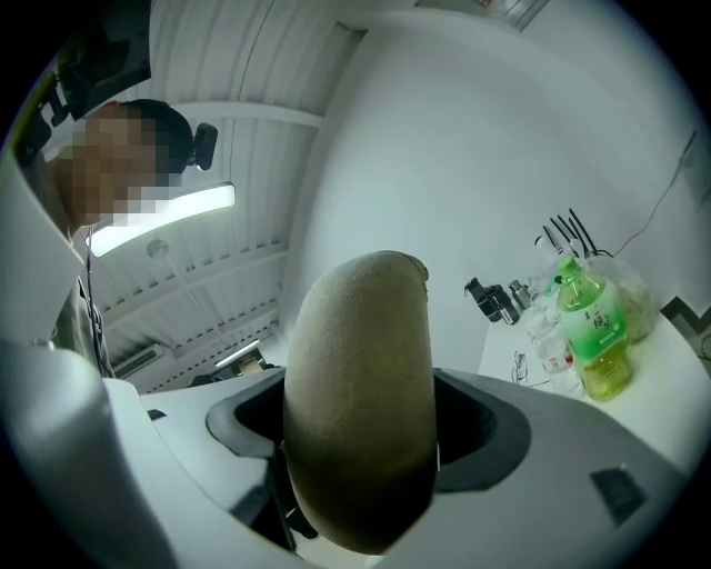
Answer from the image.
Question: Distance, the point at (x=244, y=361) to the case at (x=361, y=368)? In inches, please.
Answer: 220.0

